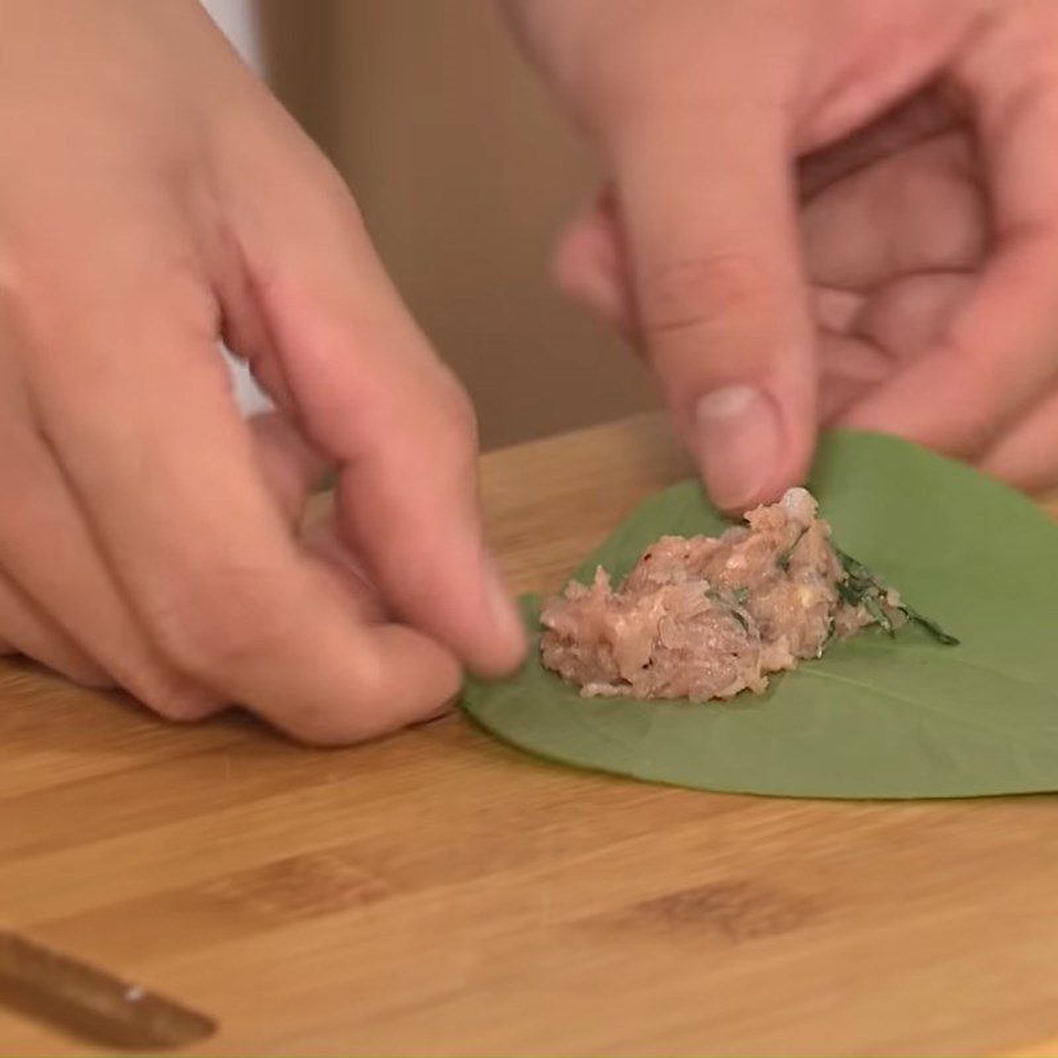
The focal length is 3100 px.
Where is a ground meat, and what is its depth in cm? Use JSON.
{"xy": [706, 610], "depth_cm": 37.1}
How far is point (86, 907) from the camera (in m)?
0.328
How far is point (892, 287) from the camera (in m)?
0.473
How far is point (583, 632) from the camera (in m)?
0.374
